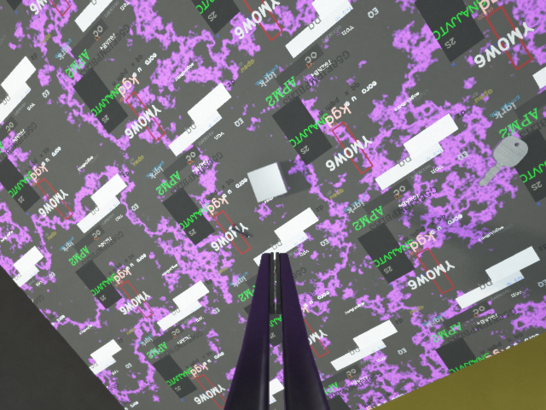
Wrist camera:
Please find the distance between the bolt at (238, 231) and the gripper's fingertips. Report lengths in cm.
13 cm
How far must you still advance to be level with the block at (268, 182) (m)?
0.10 m
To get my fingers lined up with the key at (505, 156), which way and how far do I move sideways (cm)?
right 23 cm
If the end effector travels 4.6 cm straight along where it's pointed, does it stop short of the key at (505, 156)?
yes
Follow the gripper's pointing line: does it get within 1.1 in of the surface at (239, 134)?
no
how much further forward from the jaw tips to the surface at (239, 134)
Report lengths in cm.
15 cm
